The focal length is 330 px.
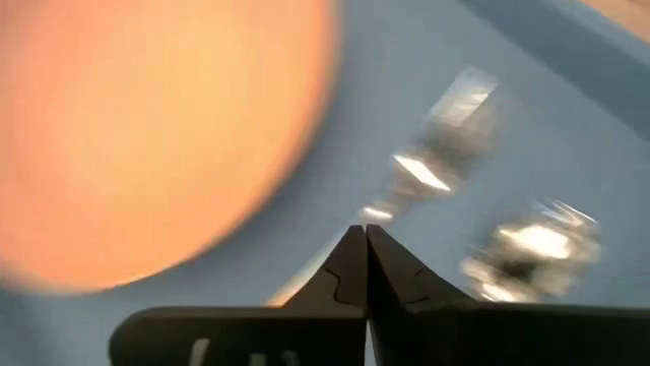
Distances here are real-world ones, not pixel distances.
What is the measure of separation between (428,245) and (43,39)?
0.872ft

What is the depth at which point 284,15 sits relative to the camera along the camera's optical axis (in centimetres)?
17.4

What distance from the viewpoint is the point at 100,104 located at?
0.198 metres

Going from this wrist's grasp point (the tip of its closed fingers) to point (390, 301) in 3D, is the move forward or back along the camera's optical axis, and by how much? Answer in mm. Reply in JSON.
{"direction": "back", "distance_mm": 34}

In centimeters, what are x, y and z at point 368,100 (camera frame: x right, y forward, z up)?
(2.0, 17.1, 4.5)

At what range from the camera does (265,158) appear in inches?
6.18

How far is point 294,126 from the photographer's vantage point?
0.155 m

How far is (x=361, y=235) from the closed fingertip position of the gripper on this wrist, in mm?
12

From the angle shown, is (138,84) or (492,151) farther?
(138,84)

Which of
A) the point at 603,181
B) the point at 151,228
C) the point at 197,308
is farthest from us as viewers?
the point at 151,228

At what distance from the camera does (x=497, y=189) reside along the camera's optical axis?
150mm

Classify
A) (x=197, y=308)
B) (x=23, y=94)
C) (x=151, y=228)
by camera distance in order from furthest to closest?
(x=23, y=94) → (x=151, y=228) → (x=197, y=308)

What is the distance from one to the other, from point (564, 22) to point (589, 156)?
0.064 metres

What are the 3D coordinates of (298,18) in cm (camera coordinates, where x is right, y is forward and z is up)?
(-1.5, 17.0, 8.6)

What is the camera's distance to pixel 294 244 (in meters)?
0.161

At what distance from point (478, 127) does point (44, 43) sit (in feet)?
0.876

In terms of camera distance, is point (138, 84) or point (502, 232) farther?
point (138, 84)

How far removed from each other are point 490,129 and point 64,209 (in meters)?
0.228

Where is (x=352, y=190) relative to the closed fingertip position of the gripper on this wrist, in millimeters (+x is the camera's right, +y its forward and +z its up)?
(1, 53, 17)

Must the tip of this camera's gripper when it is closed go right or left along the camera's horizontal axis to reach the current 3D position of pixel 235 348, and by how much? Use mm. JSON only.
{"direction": "left", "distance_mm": 21}

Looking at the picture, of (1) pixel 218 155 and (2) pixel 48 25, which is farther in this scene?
(2) pixel 48 25

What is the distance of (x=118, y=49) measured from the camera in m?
0.205

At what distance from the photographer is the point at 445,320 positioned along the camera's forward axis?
5.1 centimetres

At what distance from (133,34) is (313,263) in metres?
0.180

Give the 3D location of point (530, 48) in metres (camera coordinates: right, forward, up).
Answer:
(0.099, 0.162, 0.068)

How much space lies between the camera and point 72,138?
7.71 inches
